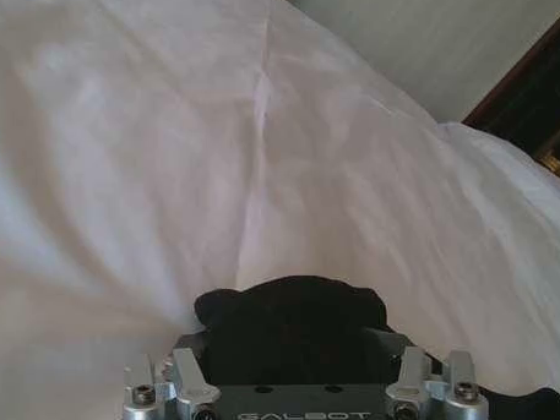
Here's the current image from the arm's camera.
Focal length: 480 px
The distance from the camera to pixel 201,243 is 10 inches.
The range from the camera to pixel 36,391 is 6 inches.
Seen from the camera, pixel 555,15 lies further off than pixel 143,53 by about 108 inches.
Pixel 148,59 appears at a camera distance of 16 inches.
